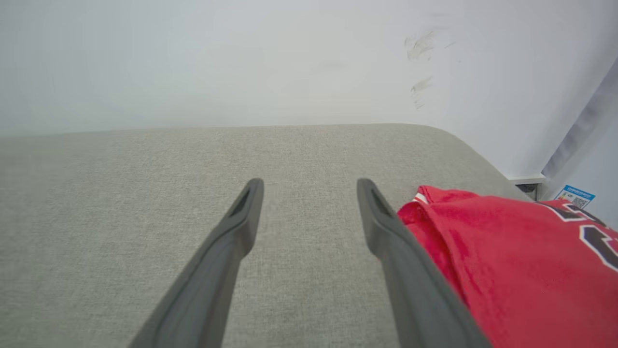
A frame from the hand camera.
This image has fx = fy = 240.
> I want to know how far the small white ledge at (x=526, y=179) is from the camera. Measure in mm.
Close to 769 millimetres.
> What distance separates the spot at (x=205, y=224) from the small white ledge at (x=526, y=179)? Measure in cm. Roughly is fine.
The distance is about 100 centimetres.
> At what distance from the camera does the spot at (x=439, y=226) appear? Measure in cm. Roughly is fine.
About 18 centimetres.
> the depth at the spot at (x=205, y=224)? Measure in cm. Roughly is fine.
I'd say 22 centimetres.
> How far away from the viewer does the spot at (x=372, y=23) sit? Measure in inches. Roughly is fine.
It's 19 inches away.
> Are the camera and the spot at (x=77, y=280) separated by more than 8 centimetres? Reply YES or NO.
YES
